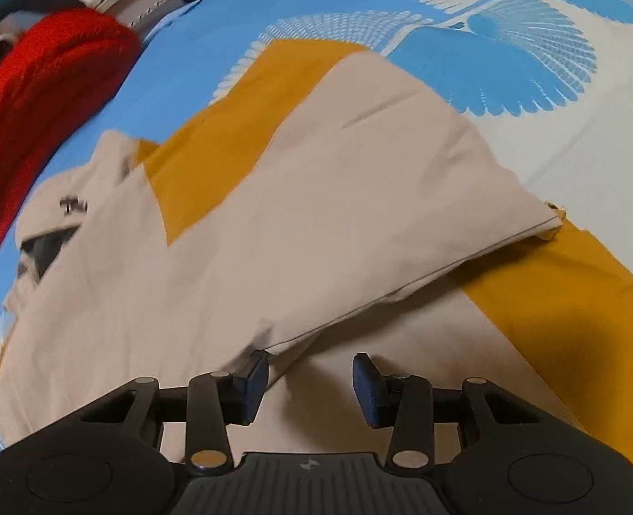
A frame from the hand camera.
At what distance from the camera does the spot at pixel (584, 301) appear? I'd estimate 14 cm.
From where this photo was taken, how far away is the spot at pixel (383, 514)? Its depth is about 4 cm.
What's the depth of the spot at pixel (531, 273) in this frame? 16 cm, roughly.
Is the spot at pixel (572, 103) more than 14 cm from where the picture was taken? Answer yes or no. Yes
